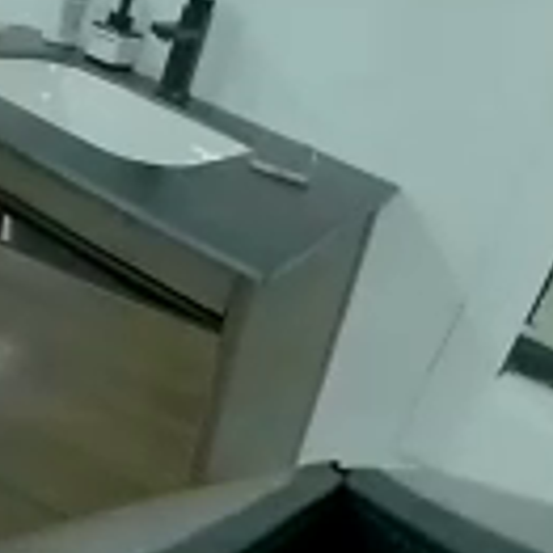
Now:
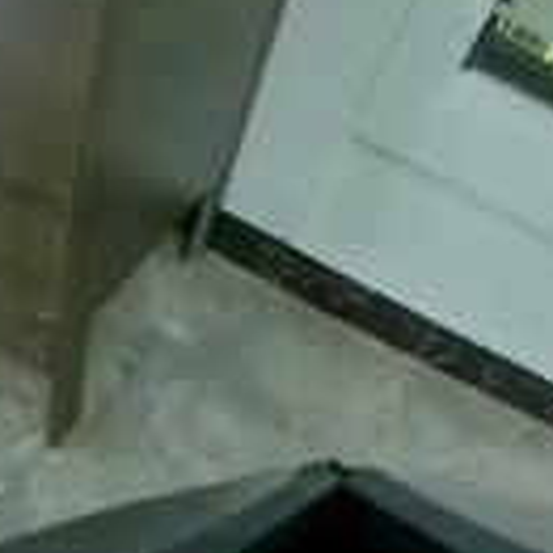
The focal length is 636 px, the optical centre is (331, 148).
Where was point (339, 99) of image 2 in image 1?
[386, 420]
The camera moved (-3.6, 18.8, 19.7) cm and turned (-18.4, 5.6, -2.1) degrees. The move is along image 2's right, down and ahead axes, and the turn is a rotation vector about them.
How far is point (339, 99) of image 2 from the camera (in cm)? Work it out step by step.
Same point in image 1: (386, 420)
Lens distortion: too large to triangulate
Depth ≈ 94.7 cm
